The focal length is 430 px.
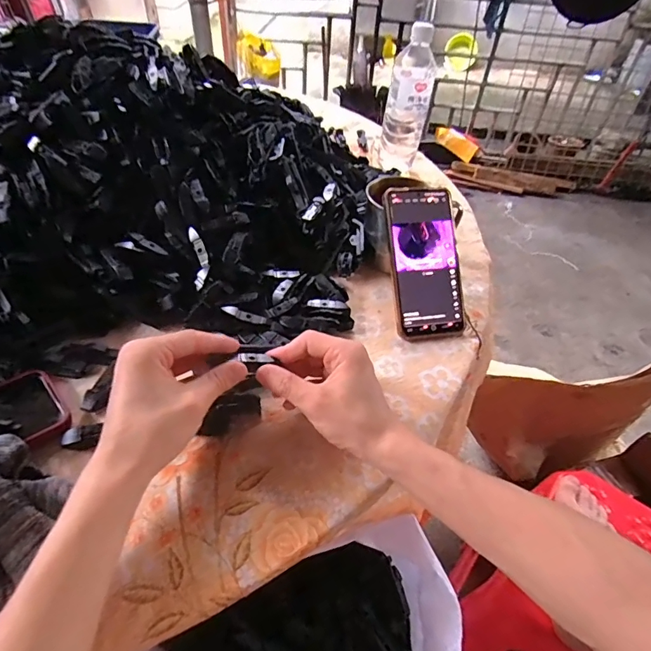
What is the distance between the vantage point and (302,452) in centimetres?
36.9

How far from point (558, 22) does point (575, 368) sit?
4.538 ft

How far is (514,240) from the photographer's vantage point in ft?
6.53

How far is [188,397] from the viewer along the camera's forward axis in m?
0.30

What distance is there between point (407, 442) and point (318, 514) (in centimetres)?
9.0

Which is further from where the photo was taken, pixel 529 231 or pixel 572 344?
pixel 529 231

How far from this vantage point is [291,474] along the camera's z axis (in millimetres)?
355

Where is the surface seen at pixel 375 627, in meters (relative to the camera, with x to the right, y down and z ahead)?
(0.054, 0.325, 0.463)

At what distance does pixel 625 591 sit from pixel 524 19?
2.19 meters

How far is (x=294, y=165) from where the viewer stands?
0.53 metres

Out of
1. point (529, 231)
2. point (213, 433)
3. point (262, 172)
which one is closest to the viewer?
point (213, 433)

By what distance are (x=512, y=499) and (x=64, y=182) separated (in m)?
0.50

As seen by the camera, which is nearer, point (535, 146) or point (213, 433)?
point (213, 433)

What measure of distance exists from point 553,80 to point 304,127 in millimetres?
1896

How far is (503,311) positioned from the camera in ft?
5.50

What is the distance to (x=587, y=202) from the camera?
2.21m

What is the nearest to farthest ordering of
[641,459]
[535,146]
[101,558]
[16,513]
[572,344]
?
1. [101,558]
2. [16,513]
3. [641,459]
4. [572,344]
5. [535,146]

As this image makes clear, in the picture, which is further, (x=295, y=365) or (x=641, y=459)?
(x=641, y=459)

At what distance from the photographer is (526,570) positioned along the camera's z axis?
279 millimetres

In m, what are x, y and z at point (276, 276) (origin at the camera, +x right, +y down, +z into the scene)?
(-0.058, -0.058, 0.509)

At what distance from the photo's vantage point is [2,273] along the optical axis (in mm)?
400

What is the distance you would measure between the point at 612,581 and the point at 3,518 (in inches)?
15.13

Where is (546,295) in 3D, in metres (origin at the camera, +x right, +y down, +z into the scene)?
(0.895, -0.119, 1.741)
